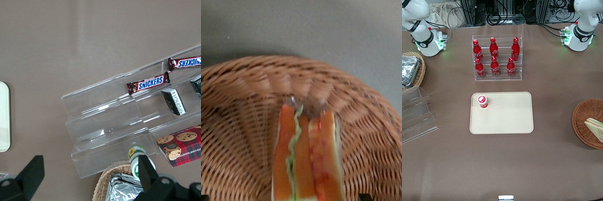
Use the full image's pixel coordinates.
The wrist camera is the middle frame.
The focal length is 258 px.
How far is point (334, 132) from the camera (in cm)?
22.4
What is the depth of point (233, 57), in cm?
25.7
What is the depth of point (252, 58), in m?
0.213
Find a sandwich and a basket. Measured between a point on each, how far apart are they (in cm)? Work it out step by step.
Sandwich: at (306, 180), depth ≈ 19.4 cm
Basket: at (205, 152), depth ≈ 24.8 cm
Difference across the image ≈ 10.1 cm
Depth difference = 24.8 - 19.4 = 5.4 cm
Distance = sqrt(difference across the image^2 + depth difference^2) = sqrt(10.1^2 + 5.4^2) = 11.5 cm
